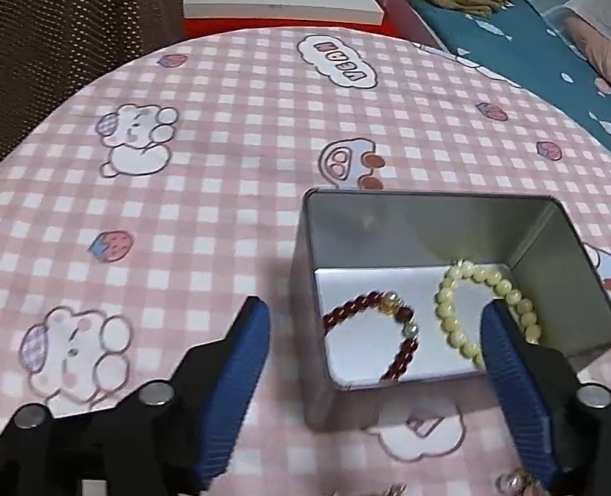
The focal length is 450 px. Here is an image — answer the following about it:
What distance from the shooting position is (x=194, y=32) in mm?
1149

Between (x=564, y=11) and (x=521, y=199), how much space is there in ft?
5.017

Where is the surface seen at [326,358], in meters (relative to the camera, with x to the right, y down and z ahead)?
(0.006, 0.039, 0.156)

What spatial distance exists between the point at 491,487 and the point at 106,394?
191 mm

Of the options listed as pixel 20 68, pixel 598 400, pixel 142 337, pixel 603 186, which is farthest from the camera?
pixel 20 68

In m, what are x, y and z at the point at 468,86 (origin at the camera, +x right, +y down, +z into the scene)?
(0.160, -0.160, 0.408)

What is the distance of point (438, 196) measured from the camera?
8.37 inches

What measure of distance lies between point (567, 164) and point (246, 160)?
0.283m

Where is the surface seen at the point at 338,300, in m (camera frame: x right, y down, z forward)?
(0.018, 0.029, 0.246)

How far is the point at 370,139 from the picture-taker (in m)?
0.336

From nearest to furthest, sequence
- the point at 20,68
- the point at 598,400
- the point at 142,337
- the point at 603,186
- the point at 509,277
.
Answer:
the point at 598,400, the point at 142,337, the point at 509,277, the point at 603,186, the point at 20,68

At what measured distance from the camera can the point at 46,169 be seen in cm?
27.3

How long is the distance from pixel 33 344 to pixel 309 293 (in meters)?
0.151

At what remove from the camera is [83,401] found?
193 mm

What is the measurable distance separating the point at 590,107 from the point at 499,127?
906 millimetres

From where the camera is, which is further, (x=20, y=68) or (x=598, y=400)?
(x=20, y=68)

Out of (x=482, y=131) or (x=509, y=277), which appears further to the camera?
(x=482, y=131)

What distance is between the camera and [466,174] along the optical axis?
32.7 centimetres

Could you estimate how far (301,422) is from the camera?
205mm

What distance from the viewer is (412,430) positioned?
20.7 centimetres

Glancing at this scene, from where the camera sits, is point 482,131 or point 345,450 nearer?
point 345,450

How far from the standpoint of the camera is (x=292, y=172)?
0.303 meters

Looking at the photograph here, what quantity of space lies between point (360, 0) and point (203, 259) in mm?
1263
